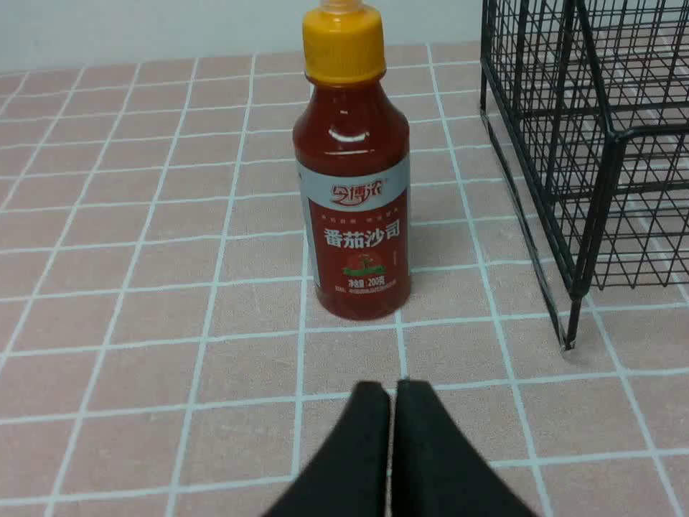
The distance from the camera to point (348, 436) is 3.6 inches.
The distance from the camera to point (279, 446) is 10.8 inches.
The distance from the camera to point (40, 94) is 20.9 inches.
